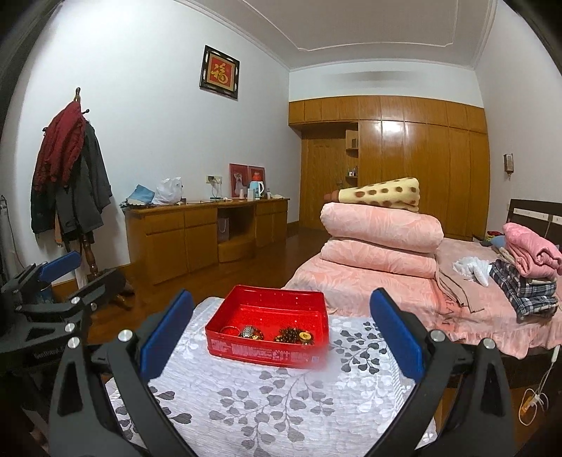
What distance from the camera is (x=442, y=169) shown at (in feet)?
8.22

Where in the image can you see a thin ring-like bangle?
[229,330]

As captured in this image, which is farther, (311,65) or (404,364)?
(311,65)

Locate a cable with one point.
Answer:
(536, 396)

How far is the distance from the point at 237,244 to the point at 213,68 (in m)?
2.21

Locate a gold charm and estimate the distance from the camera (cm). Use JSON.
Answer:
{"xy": [305, 335], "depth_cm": 45.2}

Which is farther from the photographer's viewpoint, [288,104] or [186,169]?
[288,104]

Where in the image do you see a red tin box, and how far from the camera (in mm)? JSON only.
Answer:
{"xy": [260, 354], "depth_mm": 366}

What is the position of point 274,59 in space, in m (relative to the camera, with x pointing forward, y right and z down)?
(2.959, -0.130, -3.048)

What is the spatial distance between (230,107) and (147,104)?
1205mm

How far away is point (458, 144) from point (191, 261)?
3884 mm

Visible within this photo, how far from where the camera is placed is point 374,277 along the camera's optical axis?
0.94 m

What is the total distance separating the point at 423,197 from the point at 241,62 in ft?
10.99

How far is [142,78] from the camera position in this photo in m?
1.34

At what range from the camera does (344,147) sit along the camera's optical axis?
12.100 ft

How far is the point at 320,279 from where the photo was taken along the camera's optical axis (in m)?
0.94

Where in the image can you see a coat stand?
(89, 256)

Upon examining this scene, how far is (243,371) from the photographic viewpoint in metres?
0.35

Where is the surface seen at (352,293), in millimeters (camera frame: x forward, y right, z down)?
(841, 294, 260)

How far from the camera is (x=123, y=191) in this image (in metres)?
1.51

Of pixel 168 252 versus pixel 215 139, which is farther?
pixel 215 139

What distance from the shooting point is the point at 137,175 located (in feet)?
5.31
